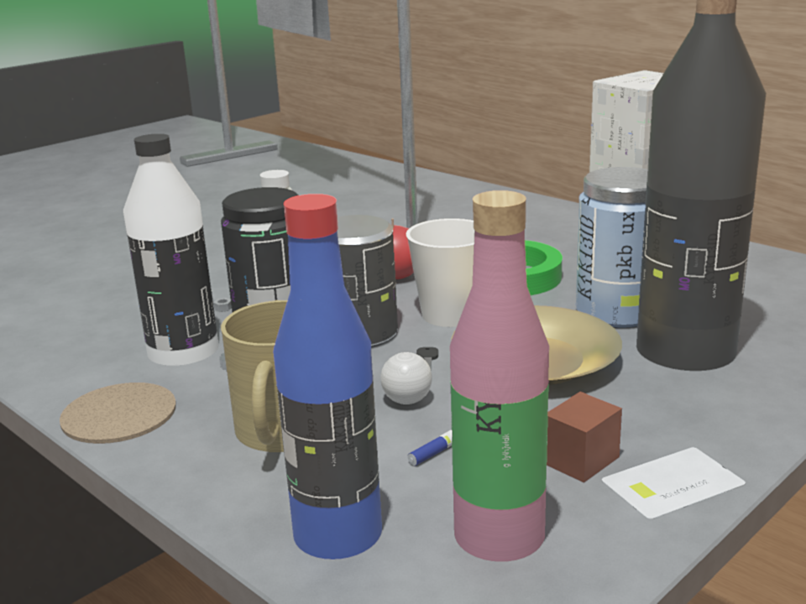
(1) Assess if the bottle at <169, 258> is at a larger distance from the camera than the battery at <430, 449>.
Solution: yes
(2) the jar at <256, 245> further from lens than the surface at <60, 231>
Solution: no
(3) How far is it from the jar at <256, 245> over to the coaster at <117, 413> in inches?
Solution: 8.2 inches
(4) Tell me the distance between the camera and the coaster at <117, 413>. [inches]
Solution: 30.9 inches
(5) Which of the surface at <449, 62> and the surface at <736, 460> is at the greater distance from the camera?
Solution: the surface at <449, 62>
